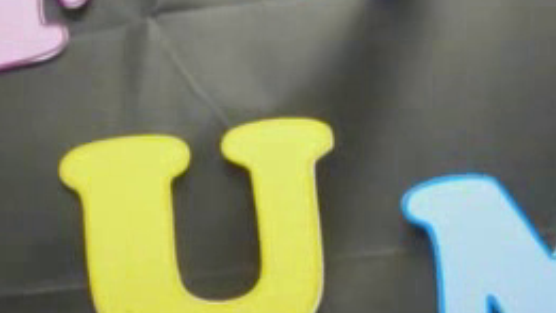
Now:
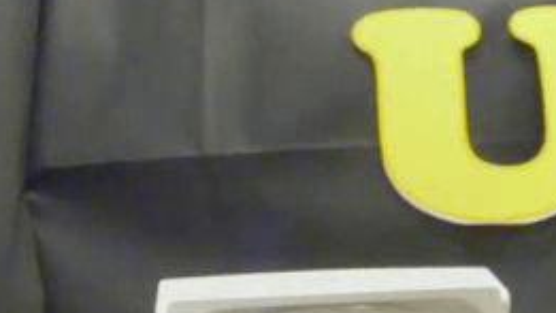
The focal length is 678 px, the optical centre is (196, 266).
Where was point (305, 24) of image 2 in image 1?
[24, 157]
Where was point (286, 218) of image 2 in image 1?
out of view
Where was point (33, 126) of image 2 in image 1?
out of view
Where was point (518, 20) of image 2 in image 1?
[232, 139]
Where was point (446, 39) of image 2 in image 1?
[154, 168]
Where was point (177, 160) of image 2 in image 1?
out of view
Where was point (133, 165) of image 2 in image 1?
out of view
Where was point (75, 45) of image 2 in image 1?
out of view
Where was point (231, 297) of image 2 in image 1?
out of view
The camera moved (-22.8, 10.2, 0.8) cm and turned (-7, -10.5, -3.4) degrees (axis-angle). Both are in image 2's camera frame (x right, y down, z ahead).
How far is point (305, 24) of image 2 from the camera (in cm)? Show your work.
In image 1: (24, 157)
Lens distortion: too large to triangulate
Estimated depth ≈ 93.6 cm
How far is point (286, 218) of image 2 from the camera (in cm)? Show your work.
In image 1: out of view, so can't triangulate
Estimated depth ≈ 95.5 cm
